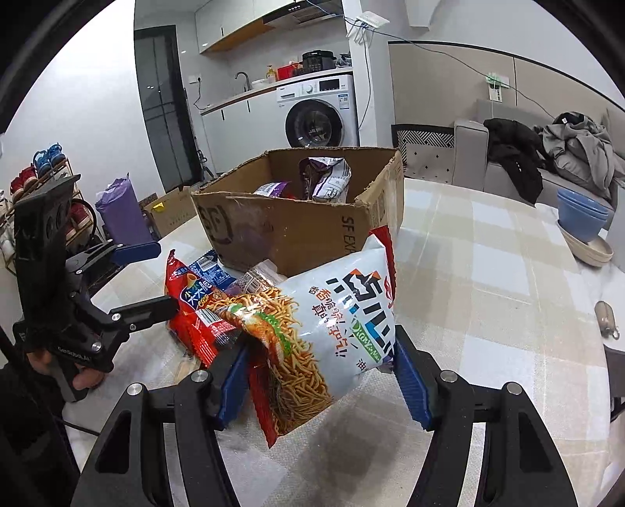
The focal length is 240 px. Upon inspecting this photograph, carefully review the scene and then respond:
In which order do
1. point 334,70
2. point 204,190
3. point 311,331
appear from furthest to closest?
point 334,70, point 204,190, point 311,331

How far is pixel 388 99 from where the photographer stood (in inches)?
65.37

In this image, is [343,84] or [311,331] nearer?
[311,331]

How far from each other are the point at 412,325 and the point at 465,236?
0.600 ft

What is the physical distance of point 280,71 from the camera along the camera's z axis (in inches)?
68.41

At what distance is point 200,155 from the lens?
2.364 meters

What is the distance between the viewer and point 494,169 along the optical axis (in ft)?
3.358

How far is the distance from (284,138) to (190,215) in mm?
1083

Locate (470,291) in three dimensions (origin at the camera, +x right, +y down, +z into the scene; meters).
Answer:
(0.154, 0.022, 0.217)

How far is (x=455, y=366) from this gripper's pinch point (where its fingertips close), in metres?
0.115

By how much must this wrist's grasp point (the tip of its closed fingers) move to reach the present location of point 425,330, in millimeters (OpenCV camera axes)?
(87, 16, 61)

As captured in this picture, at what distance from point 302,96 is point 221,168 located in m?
1.473

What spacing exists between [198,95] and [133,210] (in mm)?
1898

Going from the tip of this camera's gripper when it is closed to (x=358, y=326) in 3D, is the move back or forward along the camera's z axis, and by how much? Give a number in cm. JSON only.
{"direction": "back", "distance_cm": 4.0}

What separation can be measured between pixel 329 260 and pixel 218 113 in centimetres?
275.6

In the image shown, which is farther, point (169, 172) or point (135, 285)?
point (169, 172)

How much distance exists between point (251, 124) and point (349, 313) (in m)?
2.477

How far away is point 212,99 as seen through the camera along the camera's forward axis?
7.012 feet

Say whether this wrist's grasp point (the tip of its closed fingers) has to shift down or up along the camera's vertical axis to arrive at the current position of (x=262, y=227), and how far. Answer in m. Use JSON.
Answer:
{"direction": "up", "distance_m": 0.076}

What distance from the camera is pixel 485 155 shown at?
1012 millimetres

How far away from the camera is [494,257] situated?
25.3 centimetres

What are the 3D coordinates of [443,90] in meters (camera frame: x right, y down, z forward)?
(1.078, -1.631, 1.496)

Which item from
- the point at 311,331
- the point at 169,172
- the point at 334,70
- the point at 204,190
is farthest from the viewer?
the point at 169,172

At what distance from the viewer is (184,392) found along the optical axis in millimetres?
60

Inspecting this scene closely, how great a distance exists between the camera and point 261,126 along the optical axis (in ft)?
6.317

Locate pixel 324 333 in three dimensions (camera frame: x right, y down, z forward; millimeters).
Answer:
(0, 23, 86)

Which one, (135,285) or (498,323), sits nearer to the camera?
(498,323)
